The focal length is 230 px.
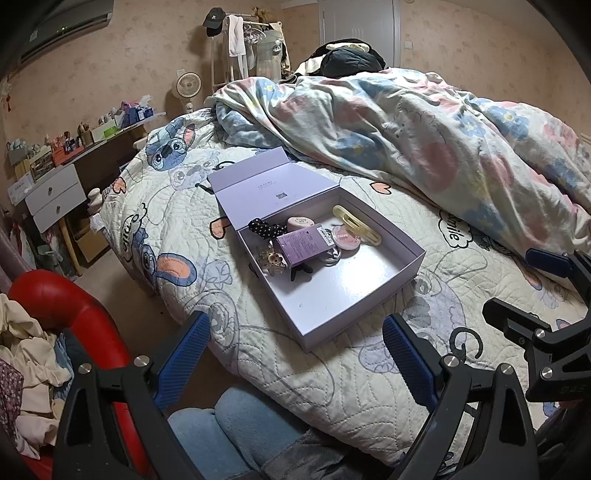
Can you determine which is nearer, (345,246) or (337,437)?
(337,437)

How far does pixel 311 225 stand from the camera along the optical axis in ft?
1.256

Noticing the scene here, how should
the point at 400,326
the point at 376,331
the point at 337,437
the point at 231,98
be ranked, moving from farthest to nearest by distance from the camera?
1. the point at 231,98
2. the point at 376,331
3. the point at 337,437
4. the point at 400,326

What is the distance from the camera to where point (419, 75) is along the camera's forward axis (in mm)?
521

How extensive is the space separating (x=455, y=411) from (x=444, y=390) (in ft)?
0.036

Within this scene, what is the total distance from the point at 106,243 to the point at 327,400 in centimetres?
161.4

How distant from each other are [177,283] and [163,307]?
0.697 metres

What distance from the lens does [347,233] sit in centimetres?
39.9

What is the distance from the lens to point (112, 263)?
1091mm

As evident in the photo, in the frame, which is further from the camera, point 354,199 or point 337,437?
point 354,199

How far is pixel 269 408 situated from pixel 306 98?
78.6cm

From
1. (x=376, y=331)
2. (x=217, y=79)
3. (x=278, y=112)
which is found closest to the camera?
(x=376, y=331)

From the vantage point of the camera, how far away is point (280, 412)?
0.250 m

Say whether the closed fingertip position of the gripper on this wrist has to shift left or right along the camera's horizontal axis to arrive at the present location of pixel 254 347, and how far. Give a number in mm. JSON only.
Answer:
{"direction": "left", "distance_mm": 53}

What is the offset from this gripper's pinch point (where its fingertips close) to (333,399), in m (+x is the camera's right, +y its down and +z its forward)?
(0.048, 0.149, 0.101)

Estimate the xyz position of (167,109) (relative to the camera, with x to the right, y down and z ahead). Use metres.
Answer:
(-1.069, -1.188, 1.422)

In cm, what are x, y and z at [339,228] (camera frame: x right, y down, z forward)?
(8.1, -3.8, 40.1)

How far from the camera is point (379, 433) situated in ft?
0.637

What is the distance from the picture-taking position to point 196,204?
515mm

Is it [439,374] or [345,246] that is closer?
[439,374]

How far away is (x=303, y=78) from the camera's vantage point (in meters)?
0.658

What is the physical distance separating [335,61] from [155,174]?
777mm

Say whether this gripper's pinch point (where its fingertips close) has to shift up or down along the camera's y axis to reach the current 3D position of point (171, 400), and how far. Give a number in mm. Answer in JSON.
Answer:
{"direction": "down", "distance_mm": 22}

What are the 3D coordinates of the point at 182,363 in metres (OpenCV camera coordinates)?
(-0.047, 0.047, 0.077)

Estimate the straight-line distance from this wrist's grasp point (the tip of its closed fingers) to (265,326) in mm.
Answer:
191

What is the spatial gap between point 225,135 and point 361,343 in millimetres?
835

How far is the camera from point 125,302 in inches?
35.30
